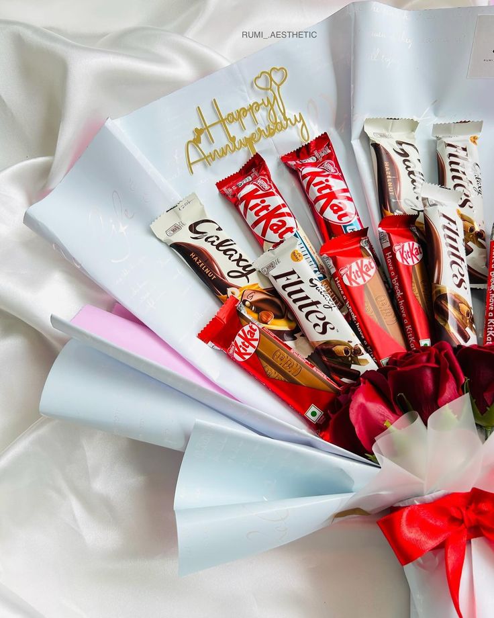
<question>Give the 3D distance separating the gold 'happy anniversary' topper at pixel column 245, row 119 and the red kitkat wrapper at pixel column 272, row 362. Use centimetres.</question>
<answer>20.1 cm</answer>
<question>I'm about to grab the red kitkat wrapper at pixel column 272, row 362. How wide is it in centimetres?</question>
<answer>3.1 cm</answer>
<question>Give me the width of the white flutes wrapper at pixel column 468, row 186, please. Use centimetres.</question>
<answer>3.2 cm</answer>
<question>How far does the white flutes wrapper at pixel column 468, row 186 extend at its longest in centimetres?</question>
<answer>13.1 cm</answer>
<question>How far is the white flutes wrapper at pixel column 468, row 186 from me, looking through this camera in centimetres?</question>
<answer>71.3 cm</answer>
